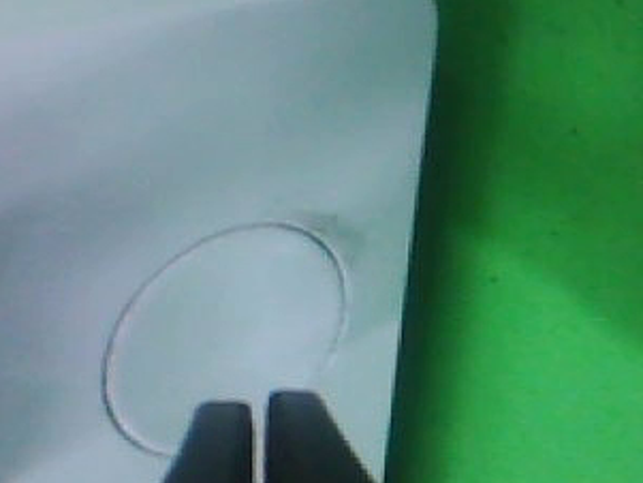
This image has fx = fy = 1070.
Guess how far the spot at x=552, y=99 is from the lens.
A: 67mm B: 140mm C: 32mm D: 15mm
B
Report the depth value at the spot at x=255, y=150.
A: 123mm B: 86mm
A
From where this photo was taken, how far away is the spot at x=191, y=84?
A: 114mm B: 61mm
A
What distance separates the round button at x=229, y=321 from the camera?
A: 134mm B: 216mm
A
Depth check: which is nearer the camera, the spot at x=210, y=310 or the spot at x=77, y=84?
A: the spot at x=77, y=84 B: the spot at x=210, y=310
A
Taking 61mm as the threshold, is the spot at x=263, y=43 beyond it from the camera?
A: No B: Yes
B
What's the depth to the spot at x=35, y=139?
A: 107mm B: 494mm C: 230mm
A
